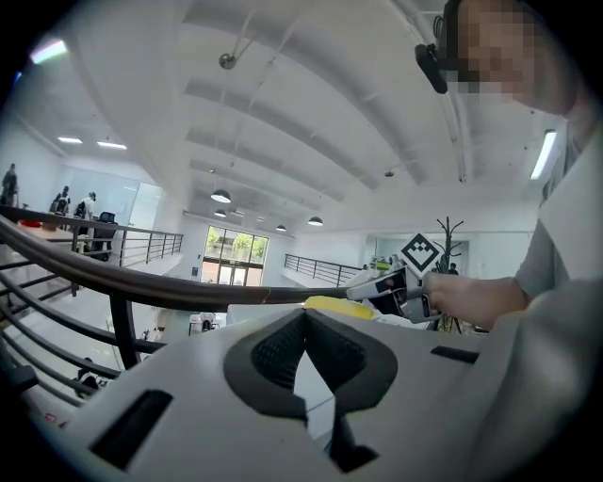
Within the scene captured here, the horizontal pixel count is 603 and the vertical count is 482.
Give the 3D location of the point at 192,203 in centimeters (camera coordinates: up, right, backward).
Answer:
(165.2, -497.8, -538.2)

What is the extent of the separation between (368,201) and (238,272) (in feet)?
22.074

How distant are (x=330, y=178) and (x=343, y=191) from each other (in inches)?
37.61

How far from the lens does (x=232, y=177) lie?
14.807 ft

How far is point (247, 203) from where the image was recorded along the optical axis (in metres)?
6.187

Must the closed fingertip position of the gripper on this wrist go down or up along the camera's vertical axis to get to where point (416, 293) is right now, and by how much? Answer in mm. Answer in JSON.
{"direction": "down", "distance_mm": 33}

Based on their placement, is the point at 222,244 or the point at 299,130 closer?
the point at 299,130

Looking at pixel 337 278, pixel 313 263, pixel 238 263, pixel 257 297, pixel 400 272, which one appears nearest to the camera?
pixel 400 272

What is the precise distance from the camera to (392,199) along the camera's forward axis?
13.473 feet

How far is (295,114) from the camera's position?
2.301m

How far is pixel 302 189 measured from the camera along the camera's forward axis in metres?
5.157

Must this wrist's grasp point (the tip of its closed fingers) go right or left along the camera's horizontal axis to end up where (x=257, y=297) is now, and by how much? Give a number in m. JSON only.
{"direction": "left", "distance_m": 0.153}

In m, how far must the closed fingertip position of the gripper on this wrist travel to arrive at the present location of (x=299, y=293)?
0.450

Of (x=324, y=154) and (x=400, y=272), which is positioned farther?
(x=324, y=154)

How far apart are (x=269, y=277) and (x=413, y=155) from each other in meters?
7.094

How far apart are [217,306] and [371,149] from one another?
3.834m

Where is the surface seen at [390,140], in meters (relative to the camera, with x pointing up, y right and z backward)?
(1.983, 1.735, -2.221)

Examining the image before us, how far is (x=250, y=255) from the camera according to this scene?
22.956ft

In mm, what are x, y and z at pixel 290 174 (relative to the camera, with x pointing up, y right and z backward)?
(2108, -396, -4302)

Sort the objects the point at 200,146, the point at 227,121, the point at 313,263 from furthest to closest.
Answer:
1. the point at 313,263
2. the point at 200,146
3. the point at 227,121

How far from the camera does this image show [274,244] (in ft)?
22.896

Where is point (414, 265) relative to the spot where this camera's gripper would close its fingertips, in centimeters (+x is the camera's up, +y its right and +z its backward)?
(1.1, 17.3, -8.6)

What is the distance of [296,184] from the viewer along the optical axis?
4.876 metres

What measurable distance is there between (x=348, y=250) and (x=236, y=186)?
5003mm

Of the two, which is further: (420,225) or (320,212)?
(320,212)

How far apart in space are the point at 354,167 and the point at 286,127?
84.67 inches

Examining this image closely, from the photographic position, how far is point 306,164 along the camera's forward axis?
387.7cm
